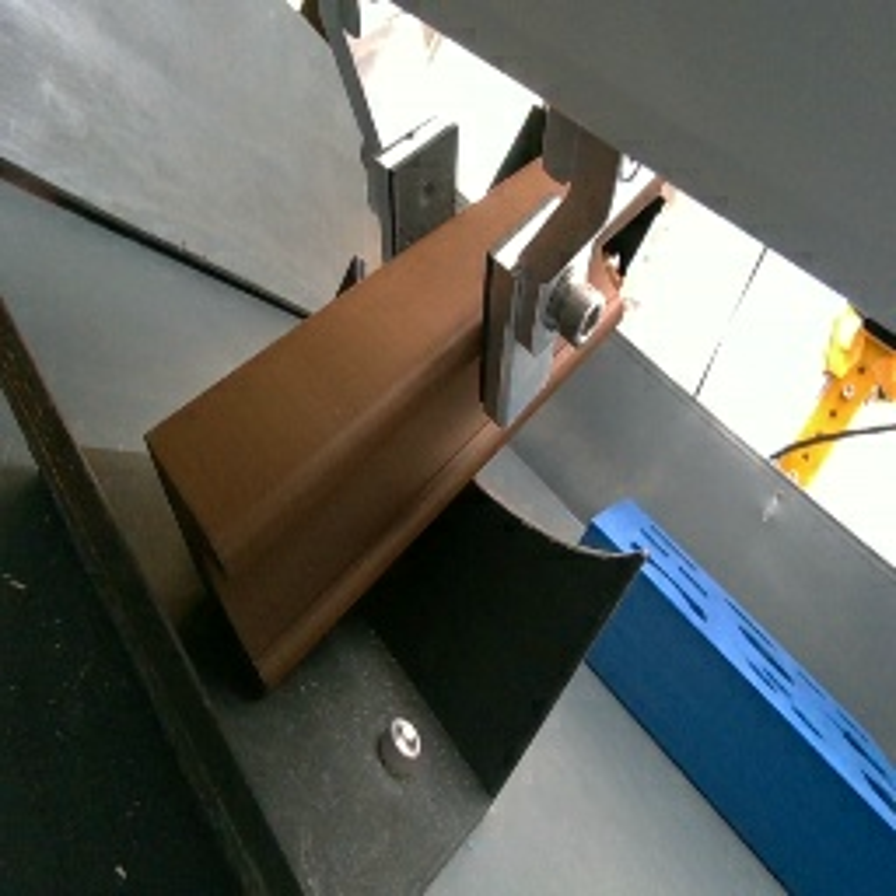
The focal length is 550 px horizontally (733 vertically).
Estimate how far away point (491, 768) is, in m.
0.155
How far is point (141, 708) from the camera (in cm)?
11.2
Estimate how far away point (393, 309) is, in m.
0.122
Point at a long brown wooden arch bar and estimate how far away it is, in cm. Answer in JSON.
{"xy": [295, 481], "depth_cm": 9.3}
